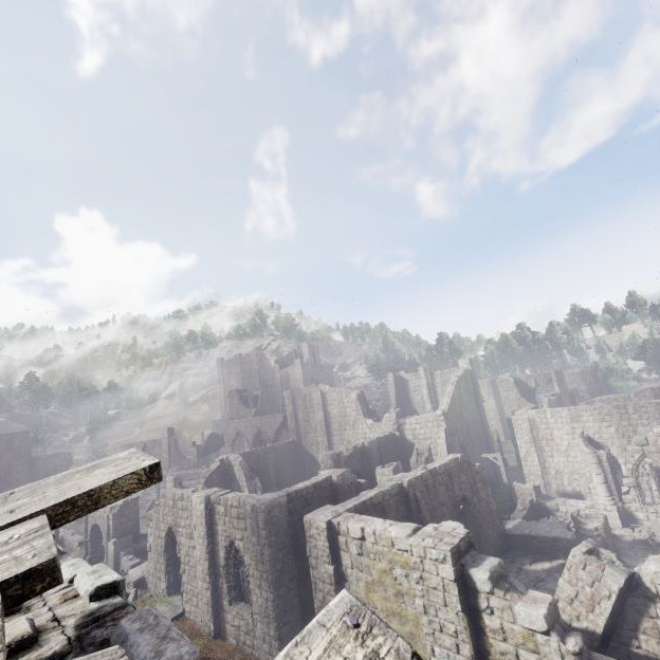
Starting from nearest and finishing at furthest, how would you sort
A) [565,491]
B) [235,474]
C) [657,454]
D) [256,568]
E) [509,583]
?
[509,583] < [256,568] < [657,454] < [565,491] < [235,474]

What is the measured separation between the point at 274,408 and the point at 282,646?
4230cm

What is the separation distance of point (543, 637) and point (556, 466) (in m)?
23.6

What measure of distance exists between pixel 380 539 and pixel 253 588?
8.40 m

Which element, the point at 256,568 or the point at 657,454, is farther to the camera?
the point at 657,454

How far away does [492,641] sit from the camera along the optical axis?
26.2 feet

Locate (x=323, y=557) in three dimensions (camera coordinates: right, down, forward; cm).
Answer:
(-25, 802, 1177)

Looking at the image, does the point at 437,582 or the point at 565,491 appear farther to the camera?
the point at 565,491

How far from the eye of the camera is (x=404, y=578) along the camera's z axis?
9.71 m

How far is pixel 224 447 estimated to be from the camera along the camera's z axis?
160ft

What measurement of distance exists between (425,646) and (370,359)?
231 feet

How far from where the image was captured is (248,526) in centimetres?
1482

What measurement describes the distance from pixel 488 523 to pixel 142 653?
22.4 m

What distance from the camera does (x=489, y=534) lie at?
63.0 ft

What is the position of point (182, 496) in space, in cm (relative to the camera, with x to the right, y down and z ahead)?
(-857, 981, 1955)

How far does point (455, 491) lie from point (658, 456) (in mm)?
12688

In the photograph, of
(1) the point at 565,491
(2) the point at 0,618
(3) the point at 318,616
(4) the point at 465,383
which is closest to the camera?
(3) the point at 318,616

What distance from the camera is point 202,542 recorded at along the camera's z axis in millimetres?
17223

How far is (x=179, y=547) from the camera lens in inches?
767

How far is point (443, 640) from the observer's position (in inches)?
334

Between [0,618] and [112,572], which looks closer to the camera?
[0,618]

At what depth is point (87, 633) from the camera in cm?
222

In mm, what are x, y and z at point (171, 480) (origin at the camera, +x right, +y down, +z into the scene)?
(-14027, 13565, 29834)
